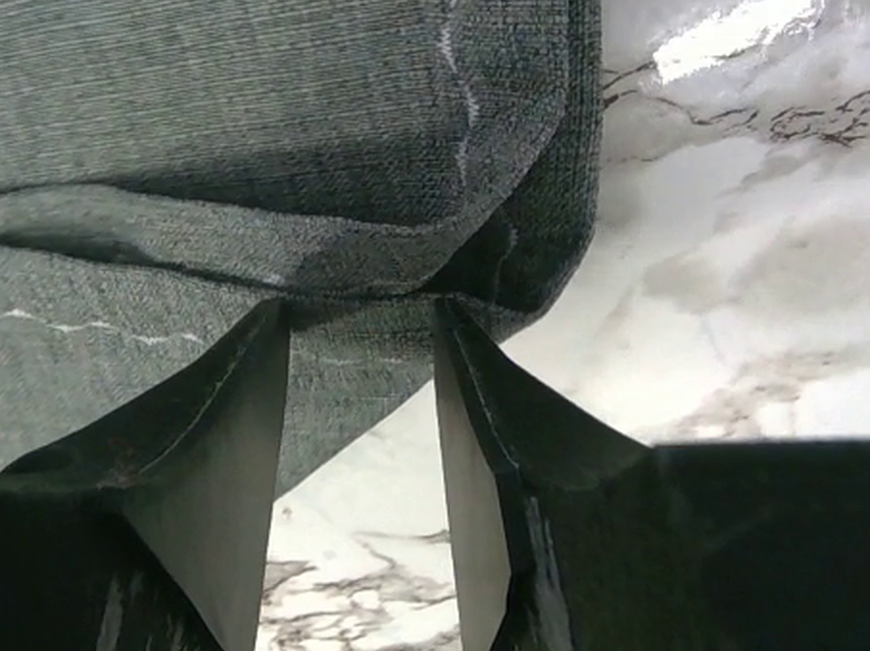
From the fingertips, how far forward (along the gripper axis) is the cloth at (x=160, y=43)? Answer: around 1.5 inches
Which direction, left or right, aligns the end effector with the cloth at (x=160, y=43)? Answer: left
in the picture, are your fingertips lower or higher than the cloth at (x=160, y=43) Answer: lower
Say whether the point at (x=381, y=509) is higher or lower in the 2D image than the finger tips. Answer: lower
